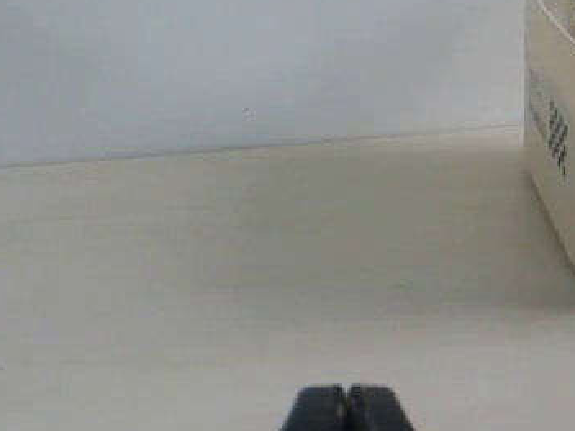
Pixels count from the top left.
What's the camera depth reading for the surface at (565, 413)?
0.383 m.
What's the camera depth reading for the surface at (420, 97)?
0.673 m.
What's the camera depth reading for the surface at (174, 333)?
0.472 m.
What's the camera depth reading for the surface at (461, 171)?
0.620 m.
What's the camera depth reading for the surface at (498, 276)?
0.490 m.
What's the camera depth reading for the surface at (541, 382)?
0.404 m.
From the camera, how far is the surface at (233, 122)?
0.682 m.
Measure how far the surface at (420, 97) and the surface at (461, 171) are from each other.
0.087 m.
